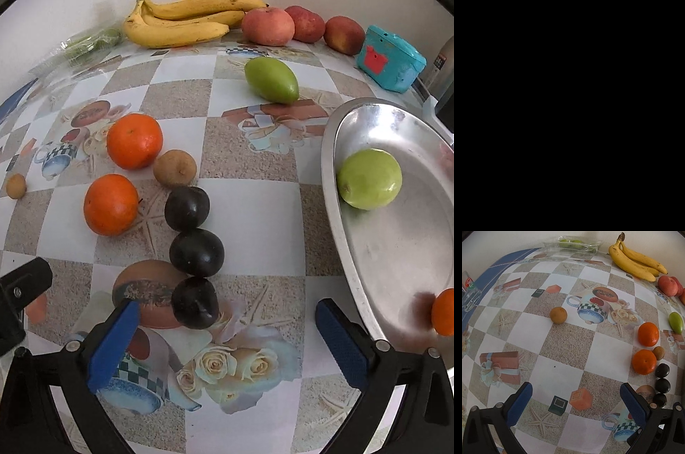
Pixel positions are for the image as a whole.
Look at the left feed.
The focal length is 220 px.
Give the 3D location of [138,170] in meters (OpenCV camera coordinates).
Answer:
(-0.064, -0.042, 0.144)

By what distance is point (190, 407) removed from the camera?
0.294 ft

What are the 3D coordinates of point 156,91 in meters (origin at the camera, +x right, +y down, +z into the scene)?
(-0.071, -0.137, 0.177)

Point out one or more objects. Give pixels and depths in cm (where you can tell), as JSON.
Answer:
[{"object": "shiny metal tray", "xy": [412, 245]}, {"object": "long green fruit", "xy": [271, 79], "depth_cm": 14.3}, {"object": "tiny orange fruit", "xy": [449, 312]}, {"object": "round green fruit", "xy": [369, 179], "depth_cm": 10.3}]

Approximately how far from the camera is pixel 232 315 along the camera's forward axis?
0.361 feet

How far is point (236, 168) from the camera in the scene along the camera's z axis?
5.61 inches

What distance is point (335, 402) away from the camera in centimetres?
8.7

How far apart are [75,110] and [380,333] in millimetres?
337

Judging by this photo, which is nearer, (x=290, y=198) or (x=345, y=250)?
(x=345, y=250)

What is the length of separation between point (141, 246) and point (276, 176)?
0.098 metres

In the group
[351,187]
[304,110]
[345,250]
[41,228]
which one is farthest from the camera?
[304,110]

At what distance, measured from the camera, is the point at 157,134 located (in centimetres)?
12.8

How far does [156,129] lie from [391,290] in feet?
0.635

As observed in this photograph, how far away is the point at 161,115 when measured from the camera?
164mm

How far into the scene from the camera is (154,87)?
18.0 cm

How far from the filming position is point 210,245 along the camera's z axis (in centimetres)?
10.2

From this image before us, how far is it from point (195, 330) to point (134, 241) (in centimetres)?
6.5

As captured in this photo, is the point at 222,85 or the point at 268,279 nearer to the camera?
the point at 268,279
